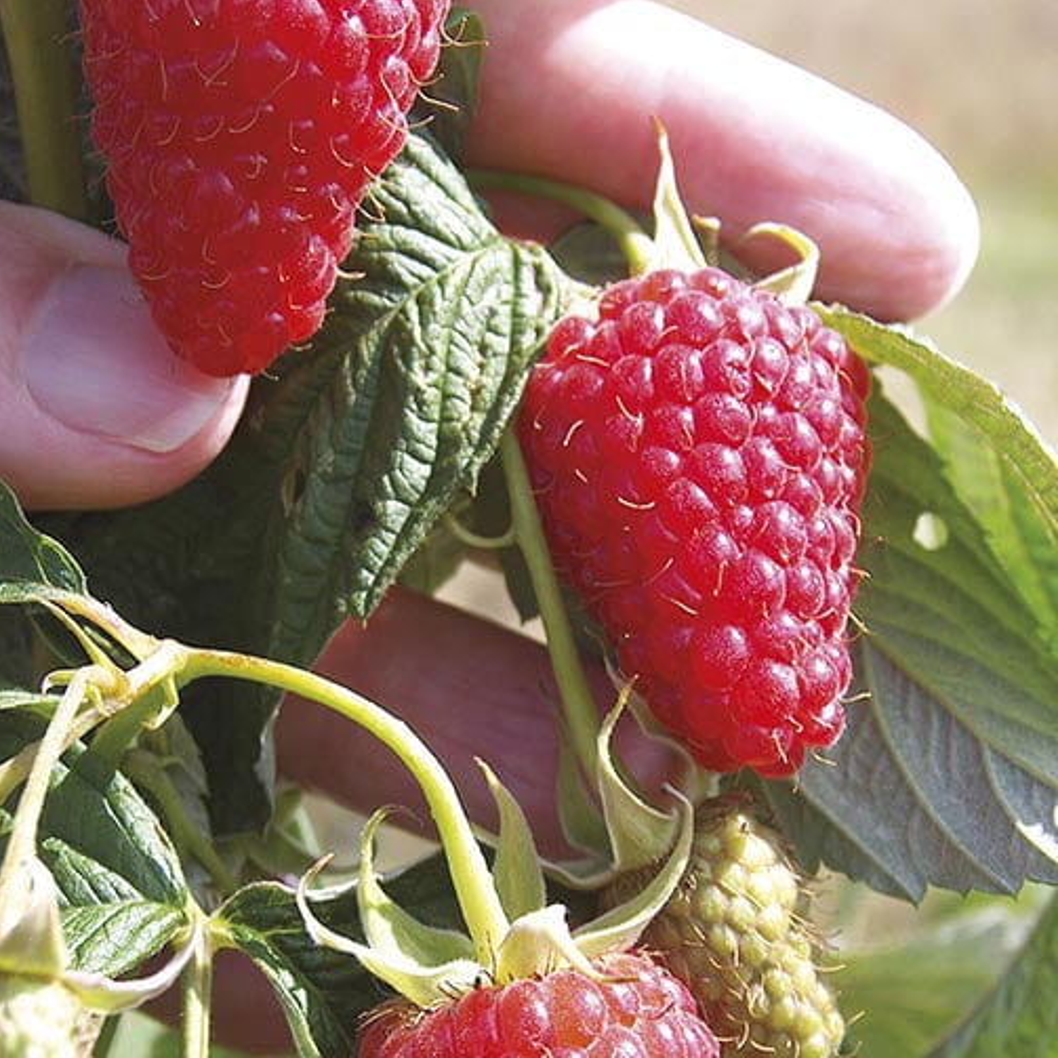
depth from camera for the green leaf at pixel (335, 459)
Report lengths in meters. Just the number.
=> 0.219
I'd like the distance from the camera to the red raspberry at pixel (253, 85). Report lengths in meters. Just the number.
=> 0.197
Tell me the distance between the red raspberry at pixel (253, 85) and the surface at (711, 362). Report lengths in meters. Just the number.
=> 0.043
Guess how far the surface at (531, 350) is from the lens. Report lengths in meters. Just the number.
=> 0.225
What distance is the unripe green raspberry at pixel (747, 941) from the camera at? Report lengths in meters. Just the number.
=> 0.209
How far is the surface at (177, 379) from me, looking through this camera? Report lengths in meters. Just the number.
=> 0.222
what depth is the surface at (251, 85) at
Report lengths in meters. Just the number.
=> 0.197
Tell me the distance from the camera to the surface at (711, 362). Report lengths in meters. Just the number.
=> 0.219
